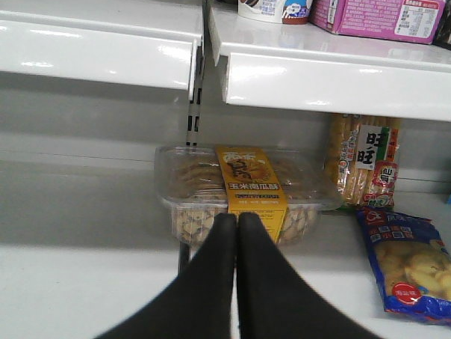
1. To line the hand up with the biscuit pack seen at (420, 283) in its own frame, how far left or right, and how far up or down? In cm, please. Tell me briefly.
It's 21.4 cm to the right and 23.0 cm down.
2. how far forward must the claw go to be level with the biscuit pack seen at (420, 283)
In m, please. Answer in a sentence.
Measured along the approach axis, the fingertips are short of the biscuit pack seen at (420, 283) by 0.240 m.
